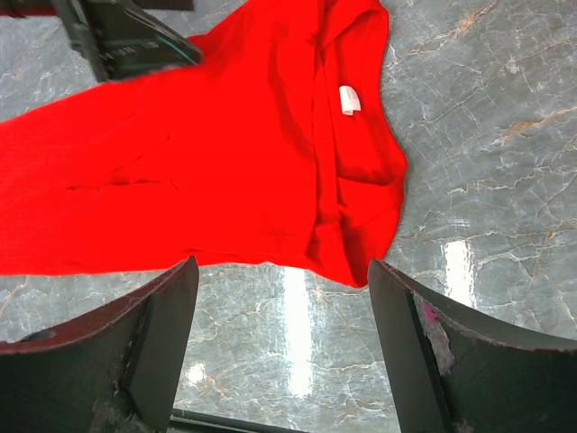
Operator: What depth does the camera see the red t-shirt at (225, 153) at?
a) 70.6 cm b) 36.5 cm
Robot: b) 36.5 cm
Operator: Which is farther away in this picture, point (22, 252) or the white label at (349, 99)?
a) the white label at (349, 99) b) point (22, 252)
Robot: b) point (22, 252)
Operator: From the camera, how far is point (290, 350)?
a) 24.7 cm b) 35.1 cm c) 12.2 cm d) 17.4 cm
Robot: b) 35.1 cm
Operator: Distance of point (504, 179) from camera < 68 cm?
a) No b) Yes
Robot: b) Yes
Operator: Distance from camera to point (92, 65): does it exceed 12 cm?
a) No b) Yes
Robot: b) Yes
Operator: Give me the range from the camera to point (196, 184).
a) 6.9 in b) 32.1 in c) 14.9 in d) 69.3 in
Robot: c) 14.9 in
